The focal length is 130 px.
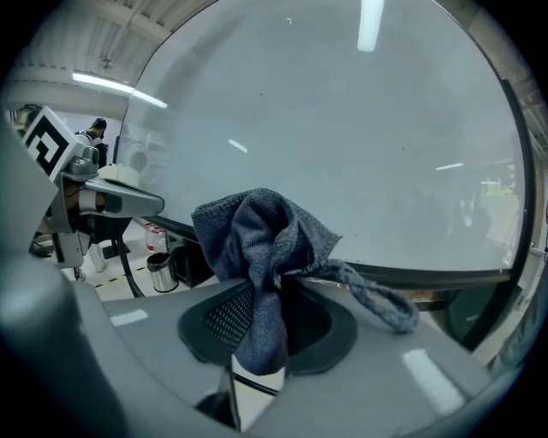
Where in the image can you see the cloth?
[257, 248]

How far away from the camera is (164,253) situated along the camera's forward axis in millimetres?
874

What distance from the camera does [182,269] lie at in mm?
834

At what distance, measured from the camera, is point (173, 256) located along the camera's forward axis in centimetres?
84.8
